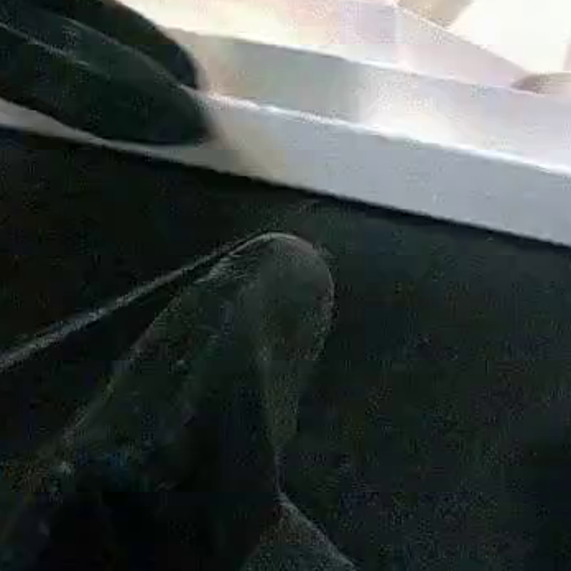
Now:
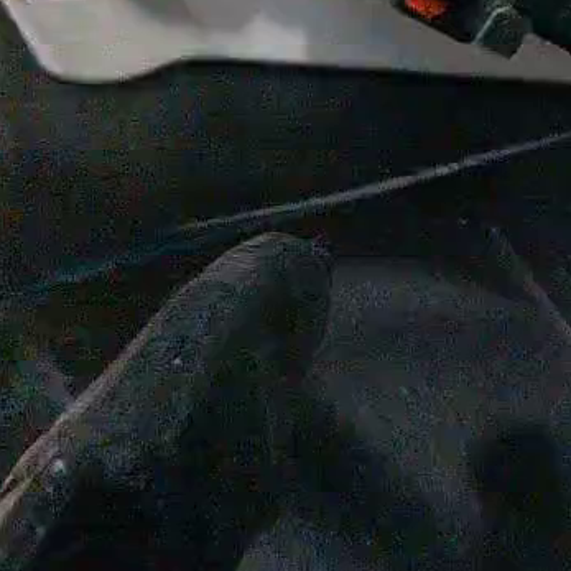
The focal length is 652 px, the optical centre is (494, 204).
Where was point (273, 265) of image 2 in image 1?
on the gripper
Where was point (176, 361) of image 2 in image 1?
on the gripper
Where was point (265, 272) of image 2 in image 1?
on the gripper
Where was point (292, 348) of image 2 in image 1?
on the gripper
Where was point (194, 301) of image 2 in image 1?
on the gripper
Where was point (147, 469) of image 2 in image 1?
on the gripper
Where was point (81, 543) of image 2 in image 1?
on the gripper
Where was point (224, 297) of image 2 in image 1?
on the gripper
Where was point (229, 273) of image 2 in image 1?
on the gripper
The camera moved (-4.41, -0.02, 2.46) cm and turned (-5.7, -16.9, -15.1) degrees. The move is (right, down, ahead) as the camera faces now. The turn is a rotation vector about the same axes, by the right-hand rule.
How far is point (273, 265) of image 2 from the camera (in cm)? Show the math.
Same point in image 1: it moves with the camera, so can't triangulate
Depth by eye ≈ 8.2 cm
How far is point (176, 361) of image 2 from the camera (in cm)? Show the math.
Same point in image 1: it moves with the camera, so can't triangulate
Depth by eye ≈ 6.5 cm
